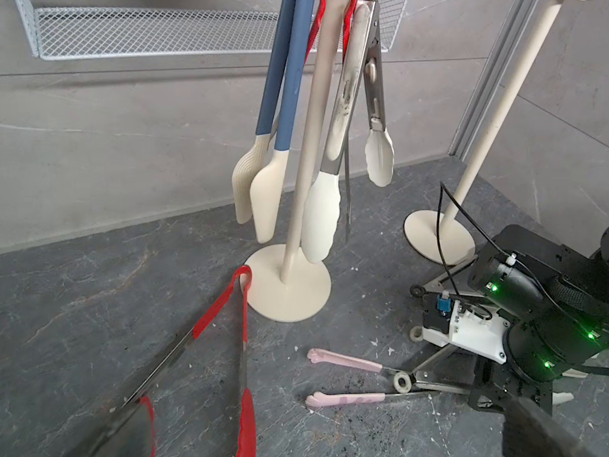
Give the depth of the surface at (151, 61) relative to the camera.

49.9 centimeters.

What's the distance to the surface at (488, 79) from the camera position?

82.2 centimeters.

What's farther from the viewpoint: the surface at (23, 5) or the surface at (450, 114)?

The surface at (450, 114).

what is distance of the surface at (384, 250) to the camera

64.3 centimeters.

Distance of the surface at (450, 114) relative to the surface at (151, 61)?

66.5 centimeters.

Work out how far the surface at (59, 26) is from the camera's viewpoint.

38.4 centimeters.

What distance is there between the surface at (59, 26) and the surface at (571, 155)?

88.2 centimeters.

the depth at the surface at (571, 155)?

72.5 centimeters.

